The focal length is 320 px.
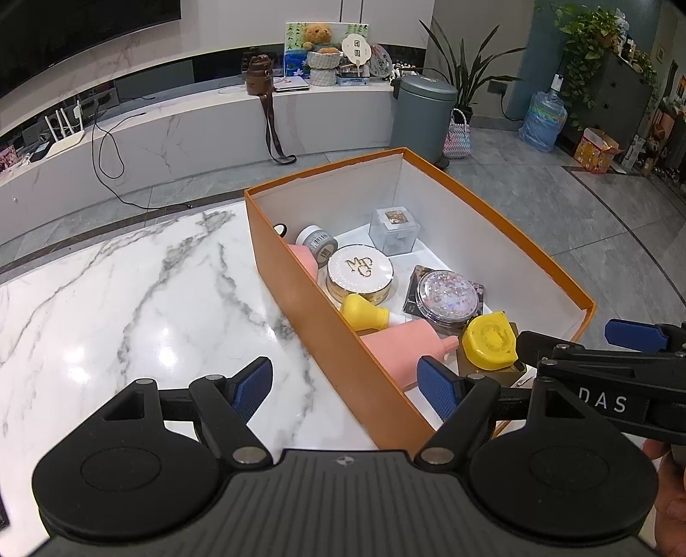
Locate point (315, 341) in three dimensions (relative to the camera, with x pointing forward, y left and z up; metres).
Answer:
(0.273, 0.025, -0.046)

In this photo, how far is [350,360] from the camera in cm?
21.8

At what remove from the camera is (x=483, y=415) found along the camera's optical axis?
0.074 m

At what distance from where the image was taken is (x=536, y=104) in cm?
159.6

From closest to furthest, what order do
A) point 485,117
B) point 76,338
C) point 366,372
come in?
point 366,372, point 76,338, point 485,117

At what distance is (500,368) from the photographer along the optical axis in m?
0.254

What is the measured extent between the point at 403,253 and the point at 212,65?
1.365 meters

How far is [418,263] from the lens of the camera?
0.399 meters

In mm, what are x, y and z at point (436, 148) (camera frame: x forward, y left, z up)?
(1254, -398, 604)

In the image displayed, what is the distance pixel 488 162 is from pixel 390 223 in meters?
1.441

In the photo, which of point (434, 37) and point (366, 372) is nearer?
point (366, 372)

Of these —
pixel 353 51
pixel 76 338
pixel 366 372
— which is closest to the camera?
pixel 366 372

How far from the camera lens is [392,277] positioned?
1.137 ft

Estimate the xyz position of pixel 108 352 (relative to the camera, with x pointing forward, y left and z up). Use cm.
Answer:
(28.5, 26.8, -7.4)

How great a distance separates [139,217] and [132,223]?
1.50 inches

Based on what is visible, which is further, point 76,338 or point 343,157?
point 343,157

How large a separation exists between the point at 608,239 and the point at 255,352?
67.54 inches

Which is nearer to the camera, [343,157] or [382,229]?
[382,229]

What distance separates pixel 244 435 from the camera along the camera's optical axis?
6.7cm

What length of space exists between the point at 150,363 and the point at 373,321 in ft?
0.783

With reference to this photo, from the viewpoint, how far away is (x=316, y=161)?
4.297 ft

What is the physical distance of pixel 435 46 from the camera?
1282mm

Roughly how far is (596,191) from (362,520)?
2.309 meters
